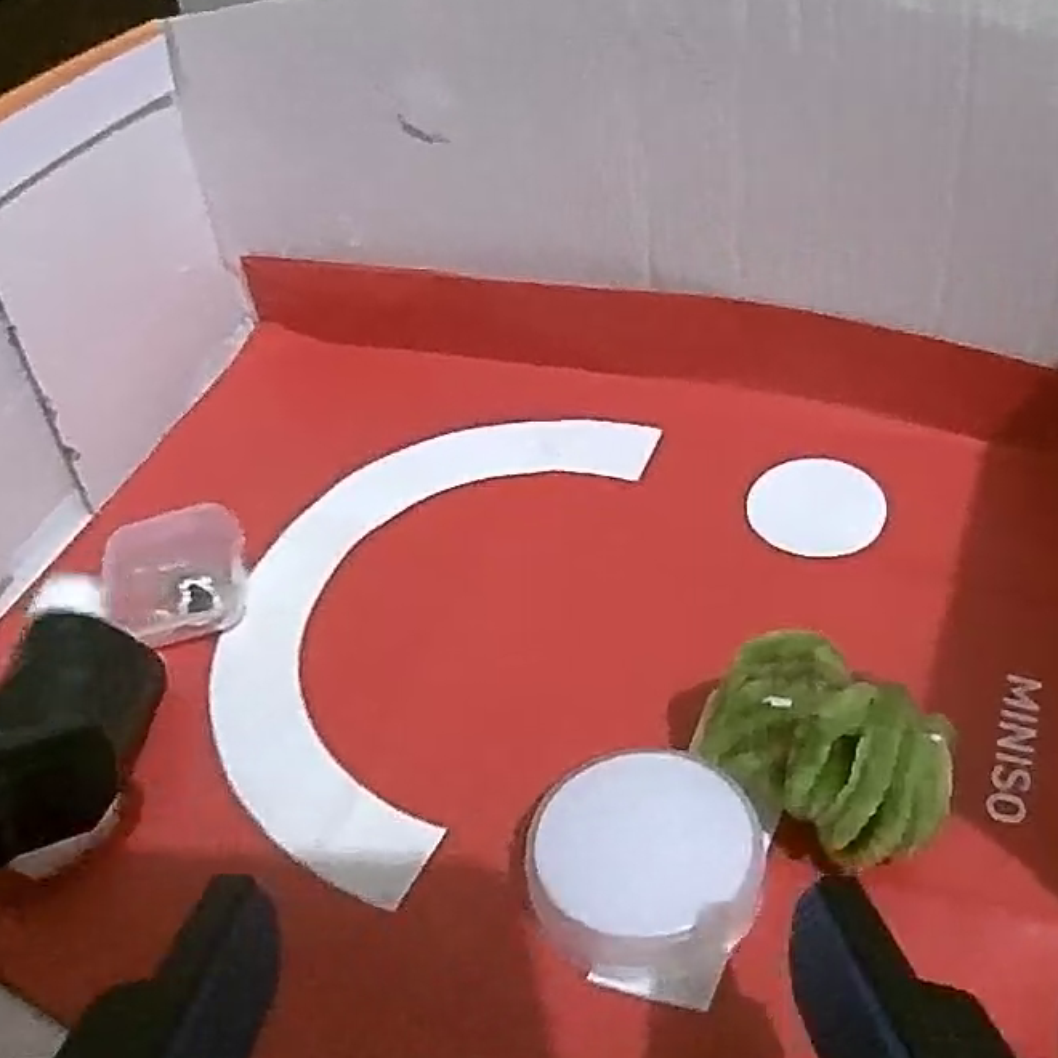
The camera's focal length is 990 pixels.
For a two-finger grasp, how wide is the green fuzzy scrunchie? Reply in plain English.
The real-world width of the green fuzzy scrunchie is close to 0.026m.
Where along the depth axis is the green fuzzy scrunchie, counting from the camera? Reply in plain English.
Relative to the camera, the green fuzzy scrunchie sits at a depth of 0.150m.
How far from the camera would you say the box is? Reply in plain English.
From the lens, the box is about 0.253m away.
